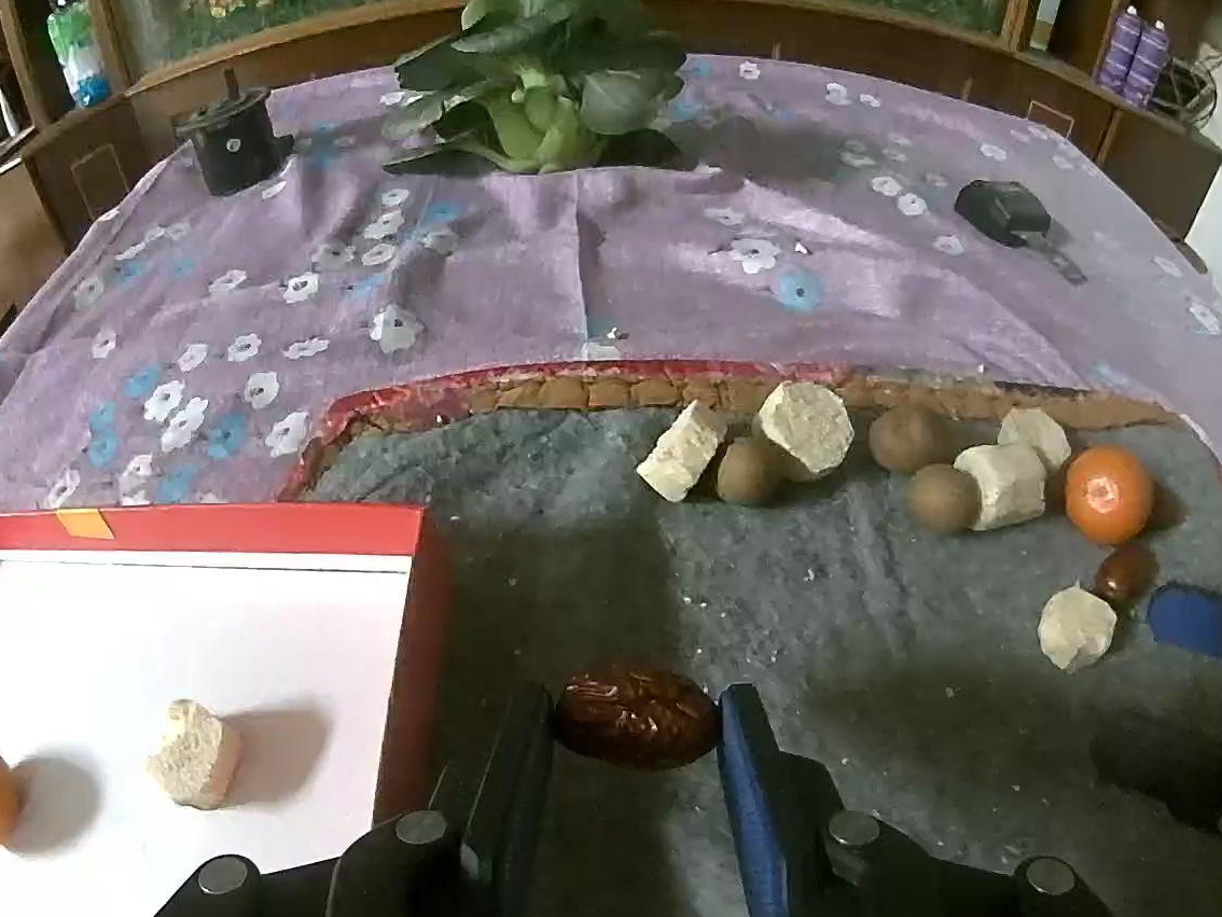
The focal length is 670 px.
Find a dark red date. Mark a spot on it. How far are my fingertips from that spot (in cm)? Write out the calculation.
Where the fingertips would meet: pixel (630, 721), depth ≈ 13.1 cm
Dark red date: pixel (638, 728), depth ≈ 11.4 cm
Ahead = object depth − fingertip depth = 11.4 − 13.1 = -1.7 cm
Right of the fingertips ≈ 0.1 cm
Down from the fingertips ≈ -0.3 cm
Total distance = √(ahead² + right² + down²) = √((-1.7)² + 0.1² + (-0.3)²) = 1.7 cm
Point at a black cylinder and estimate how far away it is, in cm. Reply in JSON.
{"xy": [228, 141], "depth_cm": 32.4}
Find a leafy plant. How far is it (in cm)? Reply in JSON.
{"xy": [539, 98], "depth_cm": 29.1}
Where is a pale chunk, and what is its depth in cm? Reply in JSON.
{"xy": [194, 768], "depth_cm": 13.1}
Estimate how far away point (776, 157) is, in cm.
36.3
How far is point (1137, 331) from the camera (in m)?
0.288
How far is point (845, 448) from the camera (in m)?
0.199
